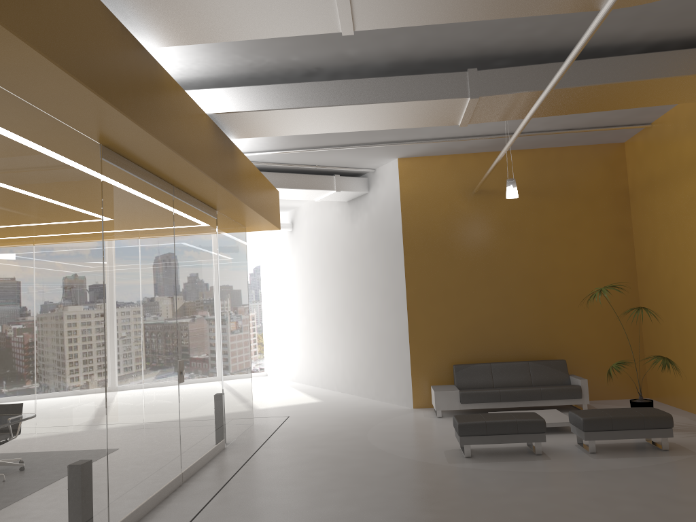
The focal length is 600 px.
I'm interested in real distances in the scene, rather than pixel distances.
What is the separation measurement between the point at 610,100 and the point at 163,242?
17.6ft

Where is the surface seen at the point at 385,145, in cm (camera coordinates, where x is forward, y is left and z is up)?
(992, -62, 190)

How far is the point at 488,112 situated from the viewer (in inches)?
281

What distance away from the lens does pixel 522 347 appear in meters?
10.6

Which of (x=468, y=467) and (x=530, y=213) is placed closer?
(x=468, y=467)

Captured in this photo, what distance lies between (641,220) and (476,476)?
20.3ft

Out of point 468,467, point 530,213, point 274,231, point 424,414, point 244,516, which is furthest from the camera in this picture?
point 274,231

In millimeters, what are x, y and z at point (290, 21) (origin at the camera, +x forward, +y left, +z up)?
(4845, 462, 1926)

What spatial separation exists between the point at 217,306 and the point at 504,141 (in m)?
5.55

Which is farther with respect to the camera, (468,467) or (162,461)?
(468,467)

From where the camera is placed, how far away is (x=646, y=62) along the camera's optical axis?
6.46 meters

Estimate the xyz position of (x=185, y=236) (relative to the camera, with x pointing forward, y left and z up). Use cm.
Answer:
(713, 193, 29)

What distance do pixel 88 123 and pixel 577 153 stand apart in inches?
344

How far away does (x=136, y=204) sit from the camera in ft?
18.9

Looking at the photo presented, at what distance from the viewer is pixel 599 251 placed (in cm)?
1062

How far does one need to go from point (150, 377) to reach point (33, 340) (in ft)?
6.57

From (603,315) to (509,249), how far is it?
77.4 inches

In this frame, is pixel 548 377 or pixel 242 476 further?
pixel 548 377

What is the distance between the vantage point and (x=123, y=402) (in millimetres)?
5248

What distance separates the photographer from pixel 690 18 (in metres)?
6.05

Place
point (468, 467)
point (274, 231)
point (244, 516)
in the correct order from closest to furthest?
point (244, 516) < point (468, 467) < point (274, 231)

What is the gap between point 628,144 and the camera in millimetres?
10585

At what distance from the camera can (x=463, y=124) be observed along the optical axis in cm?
747
